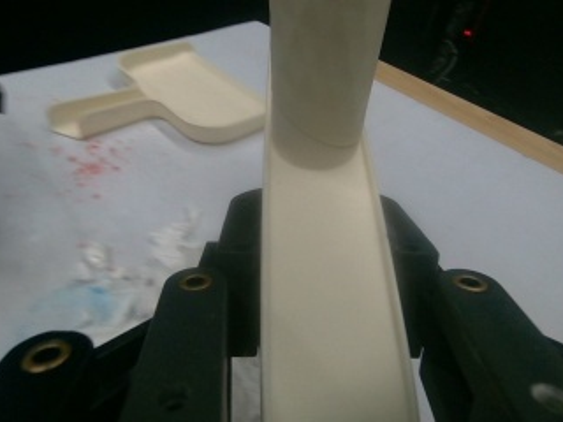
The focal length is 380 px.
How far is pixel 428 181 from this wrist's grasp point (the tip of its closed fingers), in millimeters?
240

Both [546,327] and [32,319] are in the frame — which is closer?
[32,319]

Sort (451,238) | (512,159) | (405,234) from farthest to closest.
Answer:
(512,159) > (451,238) > (405,234)

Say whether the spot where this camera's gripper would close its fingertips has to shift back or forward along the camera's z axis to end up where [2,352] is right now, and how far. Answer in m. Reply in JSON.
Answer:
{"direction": "forward", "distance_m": 0.074}

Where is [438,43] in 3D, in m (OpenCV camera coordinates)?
(0.706, -0.753, 1.707)

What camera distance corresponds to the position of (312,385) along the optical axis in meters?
0.065

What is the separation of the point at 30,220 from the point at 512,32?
1857 mm

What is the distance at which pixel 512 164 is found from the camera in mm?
352

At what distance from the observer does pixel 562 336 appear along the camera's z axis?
0.226 m

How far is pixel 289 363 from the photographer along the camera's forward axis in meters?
0.067

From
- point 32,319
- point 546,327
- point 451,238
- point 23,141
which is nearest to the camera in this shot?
point 32,319

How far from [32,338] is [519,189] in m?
0.364

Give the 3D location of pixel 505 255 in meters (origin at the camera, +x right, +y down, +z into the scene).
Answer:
(0.158, 0.032, 0.269)

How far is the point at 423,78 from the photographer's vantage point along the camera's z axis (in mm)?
1733

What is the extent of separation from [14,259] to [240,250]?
8.17 inches

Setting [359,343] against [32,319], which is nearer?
[359,343]

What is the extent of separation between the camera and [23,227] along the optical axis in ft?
0.795

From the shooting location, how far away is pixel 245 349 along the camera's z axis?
0.252 ft

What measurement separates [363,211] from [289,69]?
0.035 m

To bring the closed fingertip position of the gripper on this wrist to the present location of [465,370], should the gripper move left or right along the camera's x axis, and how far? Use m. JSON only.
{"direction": "right", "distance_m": 0.020}

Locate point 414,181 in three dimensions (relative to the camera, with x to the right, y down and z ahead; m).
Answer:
(0.111, -0.024, 0.319)

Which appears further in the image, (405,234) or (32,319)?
(32,319)

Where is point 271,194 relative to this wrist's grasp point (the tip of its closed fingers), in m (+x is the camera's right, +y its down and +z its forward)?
(-0.010, -0.010, -0.023)

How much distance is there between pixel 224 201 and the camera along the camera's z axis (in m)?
0.278

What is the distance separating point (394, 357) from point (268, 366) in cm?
2.3

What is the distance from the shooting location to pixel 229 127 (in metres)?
0.317

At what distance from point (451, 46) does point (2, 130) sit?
1.824 m
